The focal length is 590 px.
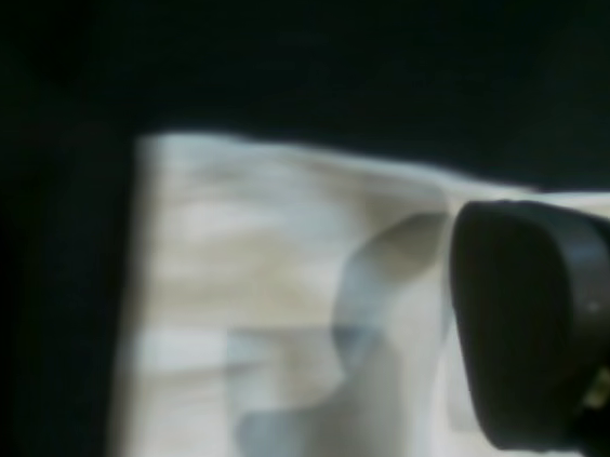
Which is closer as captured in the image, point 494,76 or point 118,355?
point 118,355

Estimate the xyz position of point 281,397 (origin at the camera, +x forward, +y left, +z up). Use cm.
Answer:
(12.9, 0.5, -3.8)

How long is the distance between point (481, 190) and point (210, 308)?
0.229ft

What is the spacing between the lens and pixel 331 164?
13.6 cm

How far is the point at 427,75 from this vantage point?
143 mm

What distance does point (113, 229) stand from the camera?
119 mm

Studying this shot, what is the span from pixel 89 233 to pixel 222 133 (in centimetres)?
3.7

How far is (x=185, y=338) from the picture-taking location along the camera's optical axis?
113 mm

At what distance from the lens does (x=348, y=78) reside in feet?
0.46

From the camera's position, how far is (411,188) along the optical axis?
0.14m

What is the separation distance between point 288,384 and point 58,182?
0.220 ft

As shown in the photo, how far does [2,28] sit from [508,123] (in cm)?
11.6

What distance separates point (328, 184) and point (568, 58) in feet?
0.22

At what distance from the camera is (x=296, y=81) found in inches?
5.36

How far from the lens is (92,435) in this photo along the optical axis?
0.10 m

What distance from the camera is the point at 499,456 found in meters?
0.14

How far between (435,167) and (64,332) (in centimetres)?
8.9

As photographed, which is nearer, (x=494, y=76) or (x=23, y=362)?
(x=23, y=362)

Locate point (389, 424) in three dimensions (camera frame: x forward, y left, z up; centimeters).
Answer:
(13.4, -1.9, -4.5)

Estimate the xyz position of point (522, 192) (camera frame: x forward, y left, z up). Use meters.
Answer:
(0.145, -0.050, 0.008)
